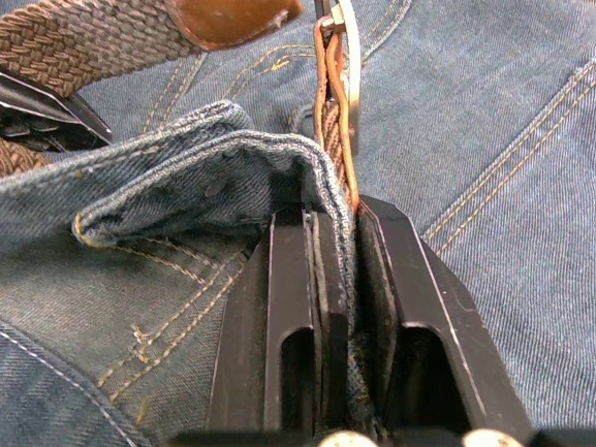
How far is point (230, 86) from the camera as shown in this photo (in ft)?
0.532

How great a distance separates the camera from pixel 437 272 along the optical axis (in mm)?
65

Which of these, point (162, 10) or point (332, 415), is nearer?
point (332, 415)

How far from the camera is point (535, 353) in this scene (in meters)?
0.101

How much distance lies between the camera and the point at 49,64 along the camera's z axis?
13.0 cm

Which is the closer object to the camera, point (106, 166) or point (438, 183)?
point (106, 166)

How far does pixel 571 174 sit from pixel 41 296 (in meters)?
0.165

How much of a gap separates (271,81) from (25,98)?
0.282ft

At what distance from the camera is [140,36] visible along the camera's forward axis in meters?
0.123

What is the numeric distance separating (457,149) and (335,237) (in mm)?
90

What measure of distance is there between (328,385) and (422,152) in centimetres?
10.2

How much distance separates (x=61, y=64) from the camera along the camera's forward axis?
13.0cm

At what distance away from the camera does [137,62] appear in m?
0.133

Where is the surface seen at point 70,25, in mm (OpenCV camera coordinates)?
(-69, -60, 122)

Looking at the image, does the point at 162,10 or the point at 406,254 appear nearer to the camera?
the point at 406,254

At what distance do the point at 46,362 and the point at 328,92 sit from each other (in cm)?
9.2

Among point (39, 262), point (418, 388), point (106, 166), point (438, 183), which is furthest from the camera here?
point (438, 183)

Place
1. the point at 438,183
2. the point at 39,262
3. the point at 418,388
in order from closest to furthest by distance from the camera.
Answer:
1. the point at 418,388
2. the point at 39,262
3. the point at 438,183

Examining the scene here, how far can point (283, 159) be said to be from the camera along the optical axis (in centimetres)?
8.2

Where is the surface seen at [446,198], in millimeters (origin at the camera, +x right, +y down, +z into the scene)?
(48, -8, 131)

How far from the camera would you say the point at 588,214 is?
0.411ft

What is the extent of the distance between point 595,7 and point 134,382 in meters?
0.237

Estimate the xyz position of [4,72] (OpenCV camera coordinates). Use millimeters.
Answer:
(-93, -48, 127)
